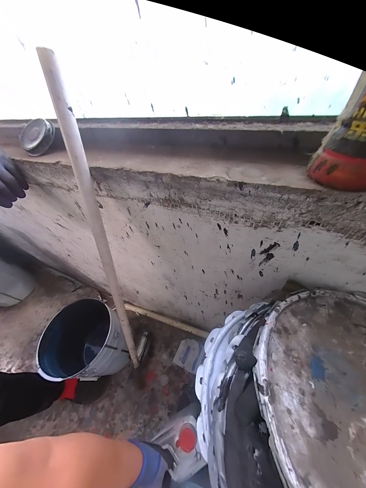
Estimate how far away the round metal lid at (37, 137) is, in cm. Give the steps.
Endpoints: (37, 118), (37, 156)
Real size ≈ 8.5 cm
Apparent size = 156 − 118 = 38 px
Focal length ≈ 160 px
Depth = focal length × real size ÷ apparent size = 160 × 8.5 ÷ 38 = 35.8 cm
